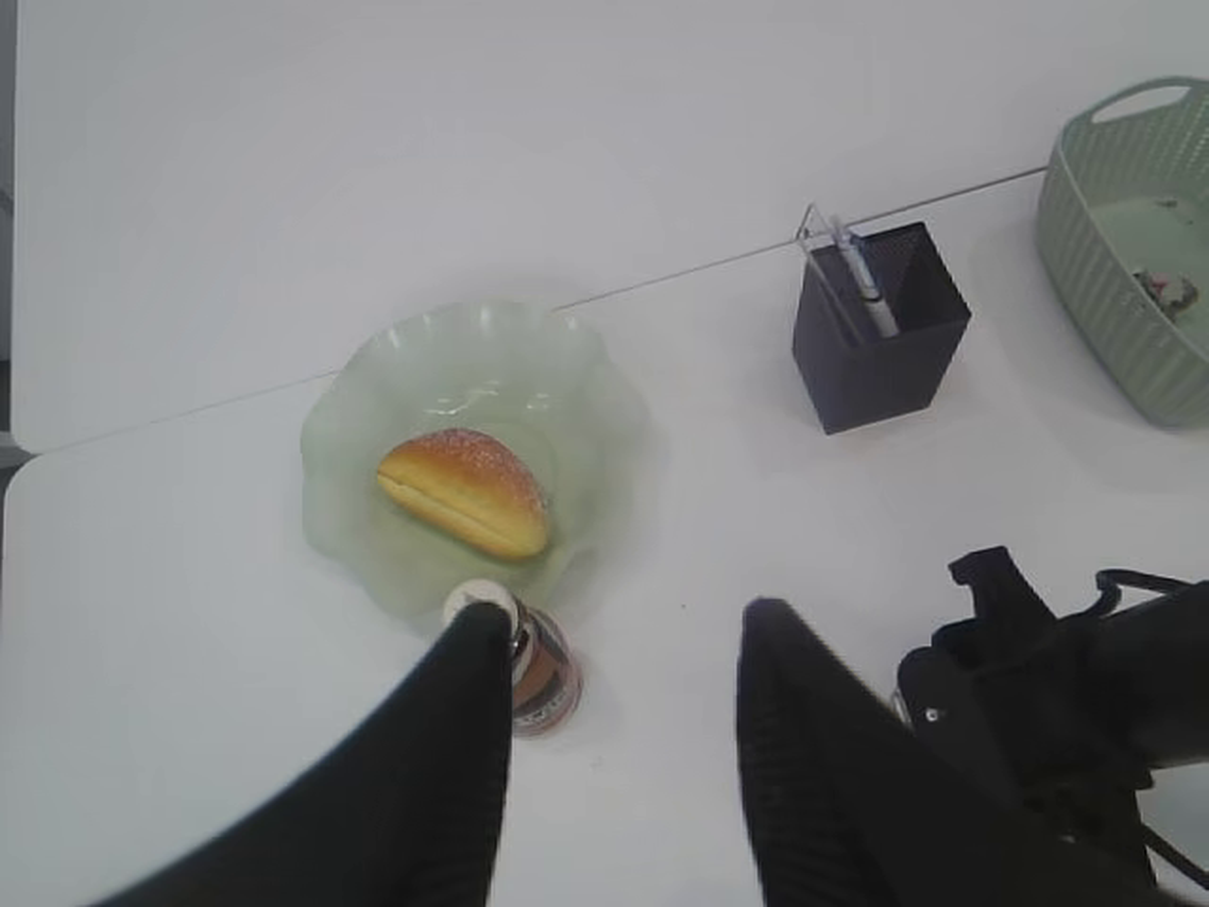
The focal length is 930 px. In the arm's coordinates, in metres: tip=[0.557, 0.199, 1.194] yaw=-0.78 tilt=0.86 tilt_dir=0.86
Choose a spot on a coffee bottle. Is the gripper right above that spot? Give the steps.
Coffee bottle: at (543, 683)
Going straight down, the gripper lands at: (674, 859)
Error right in the picture: about -0.061 m
Error up in the picture: about 0.073 m
Picture right, in the arm's axes = (cos(yaw), sin(yaw)) = (cos(-0.78), sin(-0.78)) = (0.711, -0.703)
Picture up, in the arm's axes = (-sin(yaw), cos(yaw)) = (0.703, 0.711)
Move = error right * picture right + error up * picture up = -0.061 * (0.711, -0.703) + 0.073 * (0.703, 0.711) = (0.008, 0.095) m
Goal = tip + move = (0.557, 0.199) + (0.008, 0.095) = (0.565, 0.294) m
Length of the move = sqrt(0.008^2 + 0.095^2) = 0.095 m
Lined up (within 0.02 m)? 0.095 >= 0.02, so no
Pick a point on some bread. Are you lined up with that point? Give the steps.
Bread: at (463, 492)
Going straight down, the gripper lands at: (674, 859)
Error right in the picture: about -0.116 m
Error up in the picture: about 0.192 m
Picture right, in the arm's axes = (cos(yaw), sin(yaw)) = (cos(-0.78), sin(-0.78)) = (0.711, -0.703)
Picture up, in the arm's axes = (-sin(yaw), cos(yaw)) = (0.703, 0.711)
Move = error right * picture right + error up * picture up = -0.116 * (0.711, -0.703) + 0.192 * (0.703, 0.711) = (0.052, 0.218) m
Goal = tip + move = (0.557, 0.199) + (0.052, 0.218) = (0.609, 0.417) m
Length of the move = sqrt(0.052^2 + 0.218^2) = 0.224 m
Lined up (within 0.02 m)? 0.224 >= 0.02, so no
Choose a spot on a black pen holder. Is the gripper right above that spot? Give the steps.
Black pen holder: at (886, 348)
Going straight down, the gripper lands at: (674, 859)
Error right in the picture: about 0.129 m
Error up in the picture: about 0.254 m
Picture right, in the arm's axes = (cos(yaw), sin(yaw)) = (cos(-0.78), sin(-0.78)) = (0.711, -0.703)
Picture up, in the arm's axes = (-sin(yaw), cos(yaw)) = (0.703, 0.711)
Move = error right * picture right + error up * picture up = 0.129 * (0.711, -0.703) + 0.254 * (0.703, 0.711) = (0.270, 0.090) m
Goal = tip + move = (0.557, 0.199) + (0.270, 0.090) = (0.827, 0.289) m
Length of the move = sqrt(0.270^2 + 0.090^2) = 0.285 m
Lined up (within 0.02 m)? 0.285 >= 0.02, so no
